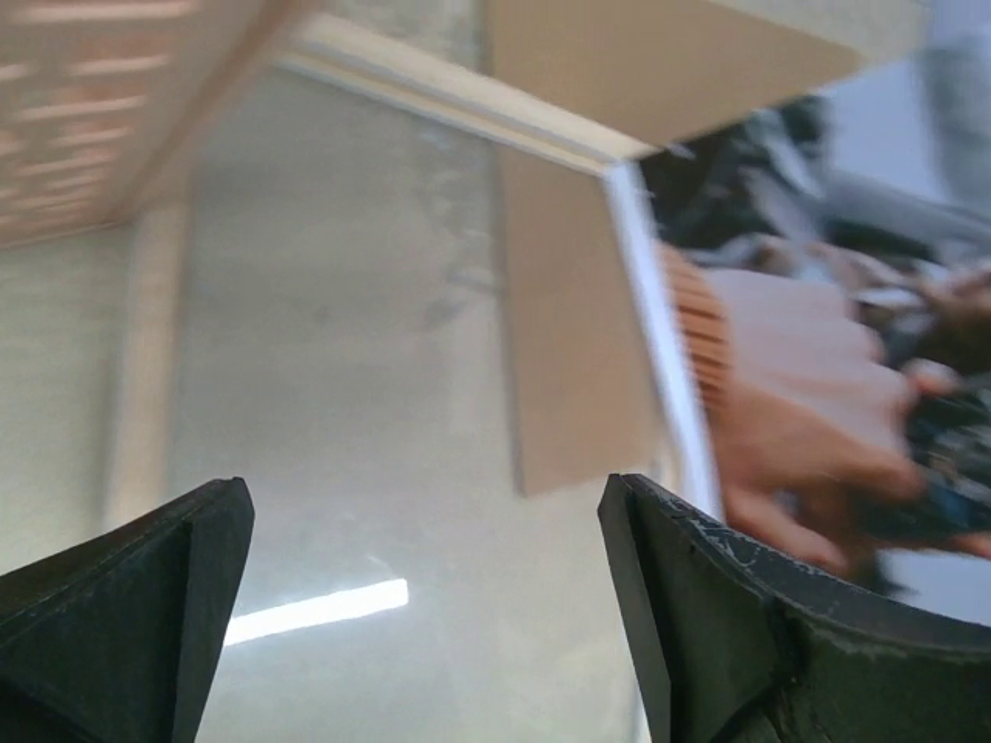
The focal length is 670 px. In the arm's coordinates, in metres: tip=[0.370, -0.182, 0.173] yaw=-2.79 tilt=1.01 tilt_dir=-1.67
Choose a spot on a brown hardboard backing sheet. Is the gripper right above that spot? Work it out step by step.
Brown hardboard backing sheet: pixel (582, 383)
Where the gripper would land: (227, 450)
Gap right in the picture ~ 0.202 m
Gap up in the picture ~ 0.032 m
Picture right, in the arm's axes = (cos(yaw), sin(yaw)) = (cos(-2.79), sin(-2.79)) = (-0.939, -0.344)
Picture up, in the arm's axes = (-sin(yaw), cos(yaw)) = (0.344, -0.939)
Move = gap right * picture right + gap up * picture up = 0.202 * (-0.939, -0.344) + 0.032 * (0.344, -0.939) = (-0.179, -0.100) m
New position = tip + move = (0.370, -0.182) + (-0.179, -0.100) = (0.191, -0.282) m
Distance to move = sqrt((-0.179)**2 + (-0.100)**2) = 0.205 m
Lined up (within 0.02 m)? 0.205 >= 0.02, so no
